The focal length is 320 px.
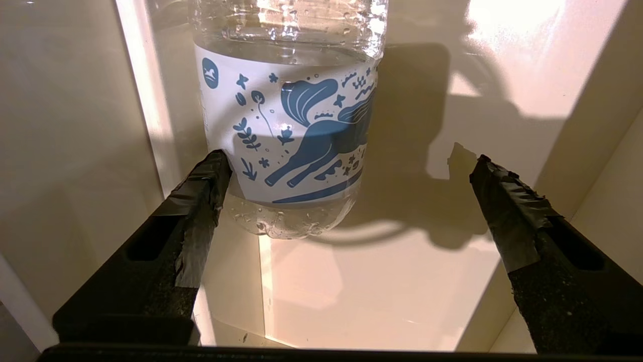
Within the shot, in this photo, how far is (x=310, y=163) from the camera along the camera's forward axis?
11.2cm

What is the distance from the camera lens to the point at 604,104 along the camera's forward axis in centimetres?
12.9

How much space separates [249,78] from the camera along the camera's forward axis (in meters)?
0.096

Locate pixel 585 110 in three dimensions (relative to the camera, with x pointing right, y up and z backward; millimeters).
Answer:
(108, 30, -131)

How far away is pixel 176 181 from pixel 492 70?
0.140 metres

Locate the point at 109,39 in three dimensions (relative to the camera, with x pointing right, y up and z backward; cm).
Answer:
(-7.1, 4.8, -10.6)

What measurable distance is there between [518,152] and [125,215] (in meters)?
0.173

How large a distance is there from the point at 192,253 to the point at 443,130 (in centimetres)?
12.0

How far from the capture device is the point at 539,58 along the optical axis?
0.125 m

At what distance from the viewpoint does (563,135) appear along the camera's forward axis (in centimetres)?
13.9

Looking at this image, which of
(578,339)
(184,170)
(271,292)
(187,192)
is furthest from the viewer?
(271,292)

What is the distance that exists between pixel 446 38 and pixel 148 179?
0.448 feet

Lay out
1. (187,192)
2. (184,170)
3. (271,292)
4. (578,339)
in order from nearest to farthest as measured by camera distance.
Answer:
(578,339) → (187,192) → (184,170) → (271,292)

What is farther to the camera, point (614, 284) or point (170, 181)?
point (170, 181)

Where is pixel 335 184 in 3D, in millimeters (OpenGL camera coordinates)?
(5, -1, -121)

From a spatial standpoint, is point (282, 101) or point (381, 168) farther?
point (381, 168)

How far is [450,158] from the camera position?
158mm

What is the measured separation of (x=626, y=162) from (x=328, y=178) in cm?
12.3

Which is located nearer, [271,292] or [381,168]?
[381,168]

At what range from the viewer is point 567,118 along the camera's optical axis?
13.5 cm

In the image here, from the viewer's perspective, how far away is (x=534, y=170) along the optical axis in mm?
151

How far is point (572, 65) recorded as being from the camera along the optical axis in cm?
12.4

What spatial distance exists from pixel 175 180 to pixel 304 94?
0.075 meters
